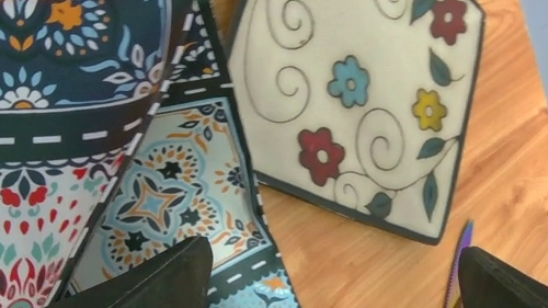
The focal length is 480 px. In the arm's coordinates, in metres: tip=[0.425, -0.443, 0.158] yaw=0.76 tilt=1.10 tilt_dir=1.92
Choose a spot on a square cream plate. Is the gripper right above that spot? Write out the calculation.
Square cream plate: pixel (354, 77)
Going straight down, the gripper lands at: (185, 239)
Gap right in the picture ≈ 0.112 m
Gap up in the picture ≈ 0.111 m
Picture right, in the arm's axes = (cos(yaw), sin(yaw)) = (cos(0.76), sin(0.76)) = (0.725, 0.689)
Picture up, in the arm's axes = (-sin(yaw), cos(yaw)) = (-0.689, 0.725)
Move = gap right * picture right + gap up * picture up = 0.112 * (0.725, 0.689) + 0.111 * (-0.689, 0.725) = (0.005, 0.158) m
Goal = tip + move = (0.425, -0.443) + (0.005, 0.158) = (0.430, -0.285) m
Length of the move = sqrt(0.005^2 + 0.158^2) = 0.158 m
Lined up (within 0.02 m)? 0.158 >= 0.02, so no
